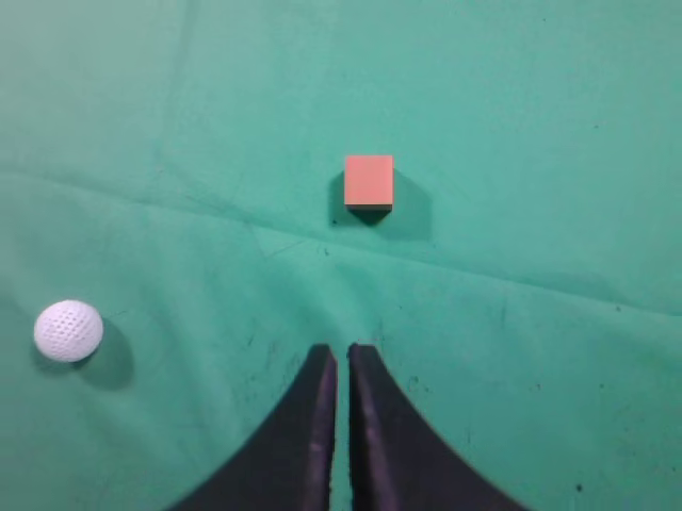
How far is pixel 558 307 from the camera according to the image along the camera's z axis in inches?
13.85

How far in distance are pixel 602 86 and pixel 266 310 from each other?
0.28 meters

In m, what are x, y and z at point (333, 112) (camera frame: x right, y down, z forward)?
(-0.008, -0.091, 0.383)

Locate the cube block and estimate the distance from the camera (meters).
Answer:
(368, 183), 0.340 meters

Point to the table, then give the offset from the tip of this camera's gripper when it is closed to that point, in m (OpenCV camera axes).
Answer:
(532, 352), offset (0.127, 0.052, 0.229)

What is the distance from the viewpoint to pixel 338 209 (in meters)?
0.37

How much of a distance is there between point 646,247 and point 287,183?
249 millimetres

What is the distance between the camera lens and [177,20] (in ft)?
1.32

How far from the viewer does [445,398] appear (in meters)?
0.35

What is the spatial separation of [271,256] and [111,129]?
157 millimetres

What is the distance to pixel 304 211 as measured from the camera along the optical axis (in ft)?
1.24

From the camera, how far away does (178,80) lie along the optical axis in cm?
39.7

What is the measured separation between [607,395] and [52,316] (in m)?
0.36

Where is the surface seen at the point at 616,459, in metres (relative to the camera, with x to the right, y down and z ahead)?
(0.175, 0.143, 0.337)

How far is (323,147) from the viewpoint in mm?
381

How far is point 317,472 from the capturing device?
0.228ft
